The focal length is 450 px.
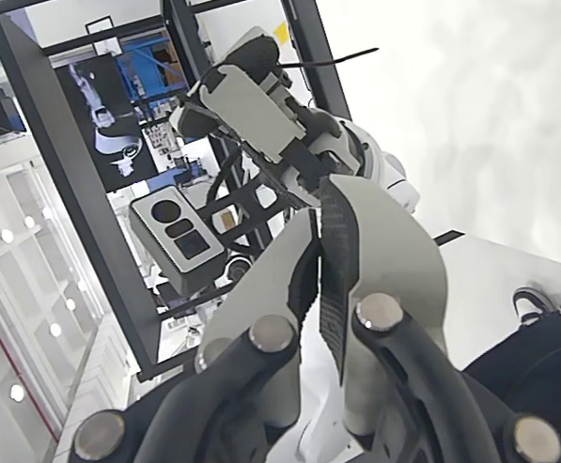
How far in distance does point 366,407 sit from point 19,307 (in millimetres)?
5220

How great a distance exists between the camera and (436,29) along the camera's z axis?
390mm

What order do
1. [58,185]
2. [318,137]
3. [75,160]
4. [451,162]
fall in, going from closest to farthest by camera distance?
[318,137]
[451,162]
[58,185]
[75,160]

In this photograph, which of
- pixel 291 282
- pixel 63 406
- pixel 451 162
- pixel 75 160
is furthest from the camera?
pixel 63 406

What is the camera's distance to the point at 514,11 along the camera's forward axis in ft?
0.978

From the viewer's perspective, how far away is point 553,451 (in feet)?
0.220

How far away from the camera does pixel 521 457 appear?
67 millimetres

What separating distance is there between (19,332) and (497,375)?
454.7 cm

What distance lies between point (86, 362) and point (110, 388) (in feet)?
1.389

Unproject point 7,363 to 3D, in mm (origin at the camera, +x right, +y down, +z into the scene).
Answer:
(-2494, 1209, 4543)

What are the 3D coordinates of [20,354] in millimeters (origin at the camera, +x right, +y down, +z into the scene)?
(-2348, 1111, 4485)

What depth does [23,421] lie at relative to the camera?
4441mm

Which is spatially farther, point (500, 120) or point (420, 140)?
point (420, 140)

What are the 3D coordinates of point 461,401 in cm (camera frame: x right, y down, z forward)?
(2.8, 2.7, 7.1)

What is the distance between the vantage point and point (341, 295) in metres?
0.100

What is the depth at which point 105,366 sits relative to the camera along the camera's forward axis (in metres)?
5.146

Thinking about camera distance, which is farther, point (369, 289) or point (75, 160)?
point (75, 160)

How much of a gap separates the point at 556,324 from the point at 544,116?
2.853ft

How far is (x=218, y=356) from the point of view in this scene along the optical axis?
86 mm

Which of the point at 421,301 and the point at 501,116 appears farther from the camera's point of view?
the point at 501,116

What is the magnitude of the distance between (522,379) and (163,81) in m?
3.707

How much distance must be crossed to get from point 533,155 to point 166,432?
359mm

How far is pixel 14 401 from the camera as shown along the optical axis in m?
4.463
